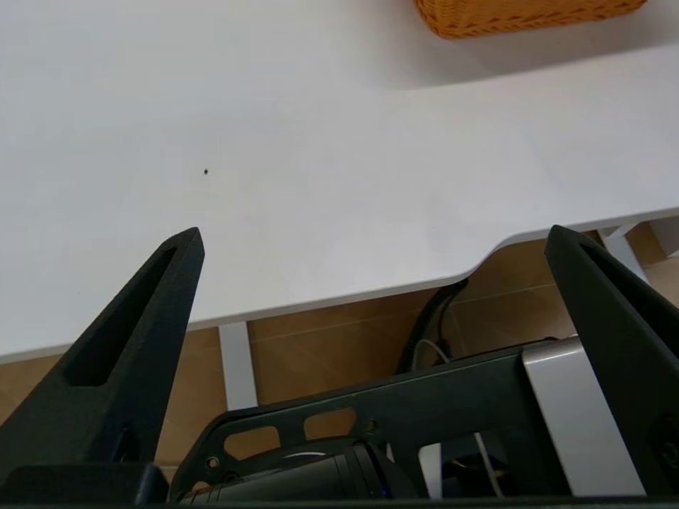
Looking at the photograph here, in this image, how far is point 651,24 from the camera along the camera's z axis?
0.468 meters

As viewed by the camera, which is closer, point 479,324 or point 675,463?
point 675,463

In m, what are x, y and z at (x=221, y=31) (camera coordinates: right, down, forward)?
(-0.110, -0.209, 0.430)

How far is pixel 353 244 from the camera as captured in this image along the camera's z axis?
1.130 ft

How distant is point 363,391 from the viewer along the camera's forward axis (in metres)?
0.316

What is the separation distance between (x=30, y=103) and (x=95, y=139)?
0.071 metres

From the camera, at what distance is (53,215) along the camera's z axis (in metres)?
0.344

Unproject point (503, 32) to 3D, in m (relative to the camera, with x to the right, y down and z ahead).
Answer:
(0.163, -0.220, 0.448)

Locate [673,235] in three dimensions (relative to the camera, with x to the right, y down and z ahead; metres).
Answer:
(0.842, -0.049, 1.124)

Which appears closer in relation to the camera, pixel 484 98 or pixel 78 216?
pixel 78 216

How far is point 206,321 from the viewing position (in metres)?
0.319

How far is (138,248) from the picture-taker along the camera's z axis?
335mm

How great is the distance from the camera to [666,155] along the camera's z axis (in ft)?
1.298

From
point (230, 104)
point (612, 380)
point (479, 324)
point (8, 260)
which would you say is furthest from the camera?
point (479, 324)

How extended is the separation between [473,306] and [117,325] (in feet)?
3.415

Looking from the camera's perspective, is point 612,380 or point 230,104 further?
point 230,104

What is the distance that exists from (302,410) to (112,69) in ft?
1.097

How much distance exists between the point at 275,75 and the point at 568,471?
0.385 metres

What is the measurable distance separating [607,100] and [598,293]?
40.4 centimetres

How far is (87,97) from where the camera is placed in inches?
15.37

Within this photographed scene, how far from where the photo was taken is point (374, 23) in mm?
446

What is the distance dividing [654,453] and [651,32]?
53.6cm

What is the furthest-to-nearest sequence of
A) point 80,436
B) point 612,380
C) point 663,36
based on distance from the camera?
point 663,36 → point 612,380 → point 80,436
